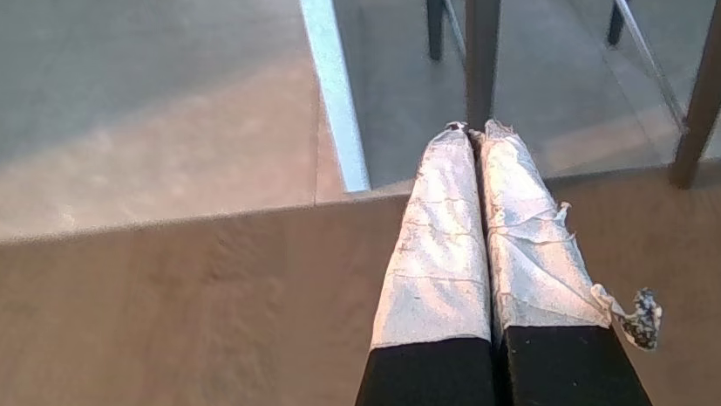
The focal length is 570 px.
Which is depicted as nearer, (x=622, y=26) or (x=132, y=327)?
(x=132, y=327)

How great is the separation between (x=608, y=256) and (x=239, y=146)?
0.70 m

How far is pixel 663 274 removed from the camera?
817mm

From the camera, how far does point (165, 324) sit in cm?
89.7

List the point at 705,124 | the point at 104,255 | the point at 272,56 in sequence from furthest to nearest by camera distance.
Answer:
the point at 272,56 → the point at 104,255 → the point at 705,124

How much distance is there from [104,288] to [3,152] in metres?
0.47

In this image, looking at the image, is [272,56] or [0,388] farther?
[272,56]

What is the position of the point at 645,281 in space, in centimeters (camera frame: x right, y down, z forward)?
(43.3, 12.0, 81.8)

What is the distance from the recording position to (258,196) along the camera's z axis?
40.64 inches

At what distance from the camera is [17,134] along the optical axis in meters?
1.24

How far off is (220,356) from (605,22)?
1.06 meters

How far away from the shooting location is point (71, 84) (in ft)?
4.38

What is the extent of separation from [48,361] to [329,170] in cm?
52.1

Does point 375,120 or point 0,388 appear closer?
point 0,388

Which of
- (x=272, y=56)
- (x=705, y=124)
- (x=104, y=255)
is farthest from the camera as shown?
(x=272, y=56)

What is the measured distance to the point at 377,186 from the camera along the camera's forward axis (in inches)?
39.73

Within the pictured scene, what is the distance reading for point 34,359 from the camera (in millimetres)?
898

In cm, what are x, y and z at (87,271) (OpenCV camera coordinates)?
(-44.5, 11.0, 98.5)

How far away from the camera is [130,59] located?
53.89 inches

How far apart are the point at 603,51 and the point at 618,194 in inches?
16.15

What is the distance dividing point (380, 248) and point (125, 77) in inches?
30.55

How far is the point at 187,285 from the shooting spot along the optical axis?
937 mm

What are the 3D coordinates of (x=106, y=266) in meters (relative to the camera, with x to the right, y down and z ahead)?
(-0.414, 0.103, 0.984)
